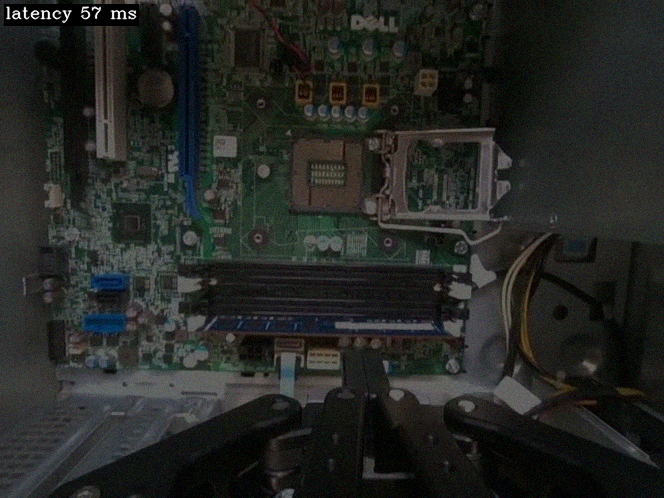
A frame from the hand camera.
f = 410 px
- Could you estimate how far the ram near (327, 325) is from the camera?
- 8.8 in
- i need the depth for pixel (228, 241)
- 9.3 in
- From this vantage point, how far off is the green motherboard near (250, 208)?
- 9.2 in
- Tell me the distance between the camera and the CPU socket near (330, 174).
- 9.2 in
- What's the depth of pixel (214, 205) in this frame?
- 9.2 in
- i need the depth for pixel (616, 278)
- 10.1 in
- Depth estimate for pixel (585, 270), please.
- 10.1 in
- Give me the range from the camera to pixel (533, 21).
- 7.7 in
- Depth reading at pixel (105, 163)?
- 9.0 in
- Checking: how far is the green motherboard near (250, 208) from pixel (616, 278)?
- 9.1 in
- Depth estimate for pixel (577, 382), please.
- 9.0 in
